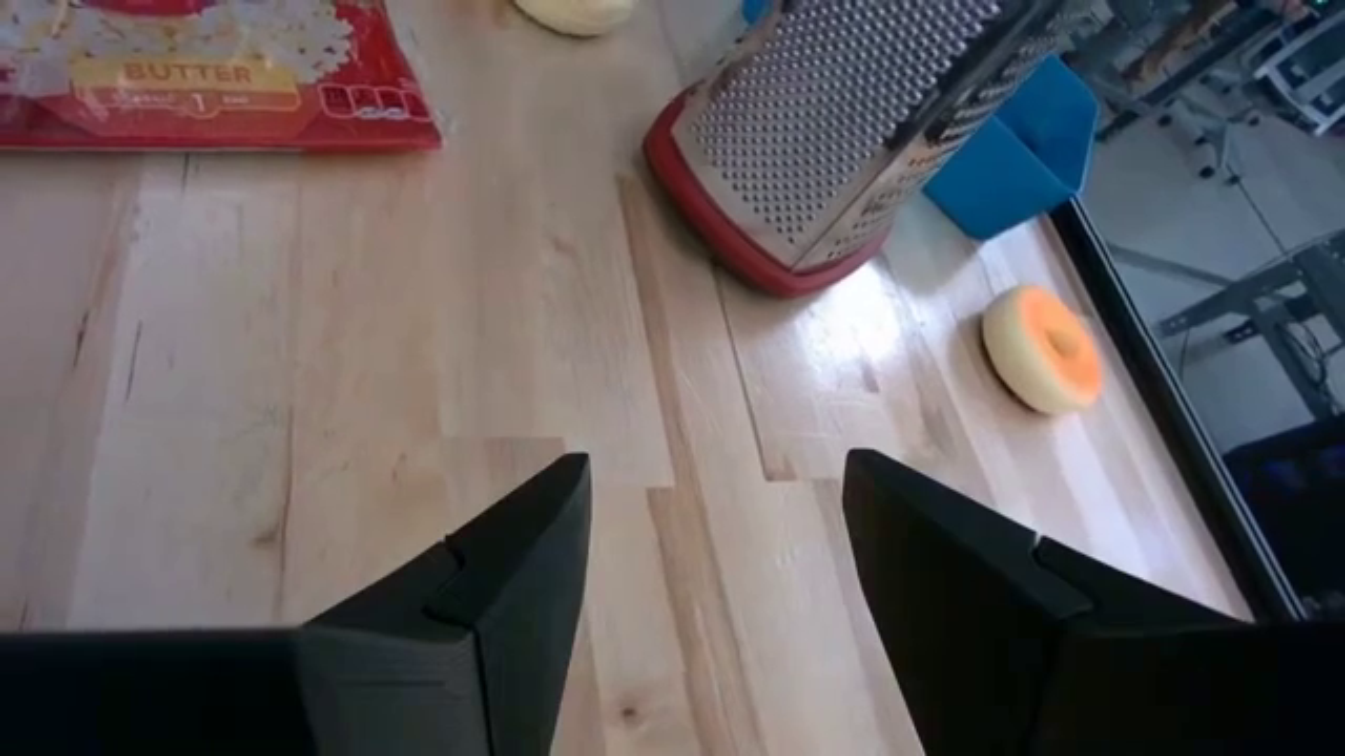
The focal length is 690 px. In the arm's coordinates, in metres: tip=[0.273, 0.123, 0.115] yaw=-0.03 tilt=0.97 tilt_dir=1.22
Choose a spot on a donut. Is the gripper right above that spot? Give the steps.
Donut: pixel (1039, 343)
Going straight down, the gripper lands at: (522, 630)
Gap right in the image: about 0.280 m
Gap up in the image: about 0.178 m
Image right, in the arm's axes = (cos(yaw), sin(yaw)) = (cos(-0.03), sin(-0.03)) = (1.000, -0.030)
Image up, in the arm's axes = (-sin(yaw), cos(yaw)) = (0.030, 1.000)
Move = gap right * image right + gap up * image up = 0.280 * (1.000, -0.030) + 0.178 * (0.030, 1.000) = (0.285, 0.170) m
Goal = tip + move = (0.273, 0.123) + (0.285, 0.170) = (0.558, 0.293) m
Length of the move = sqrt(0.285^2 + 0.170^2) = 0.332 m
Lined up (within 0.02 m)? 0.332 >= 0.02, so no
